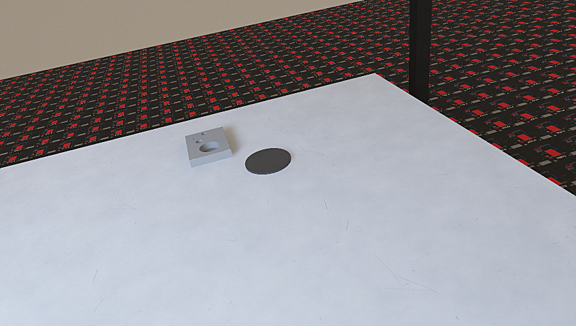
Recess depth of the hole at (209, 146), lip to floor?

around 14 mm

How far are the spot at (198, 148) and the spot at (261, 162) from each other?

around 146 mm

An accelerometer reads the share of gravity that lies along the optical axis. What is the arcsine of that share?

around 31 degrees

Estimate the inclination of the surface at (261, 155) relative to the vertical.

around 90 degrees

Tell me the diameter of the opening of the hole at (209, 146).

around 42 mm

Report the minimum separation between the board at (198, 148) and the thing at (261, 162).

around 38 mm

